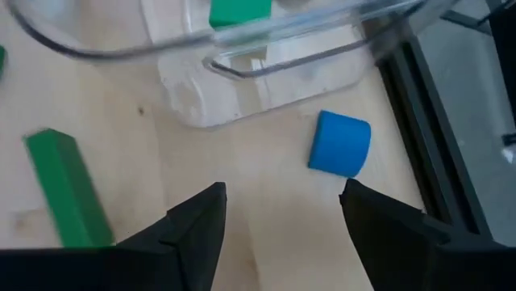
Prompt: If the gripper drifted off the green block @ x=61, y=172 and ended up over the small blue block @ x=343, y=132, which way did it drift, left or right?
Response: right

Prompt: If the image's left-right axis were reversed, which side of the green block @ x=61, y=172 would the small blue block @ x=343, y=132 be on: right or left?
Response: left

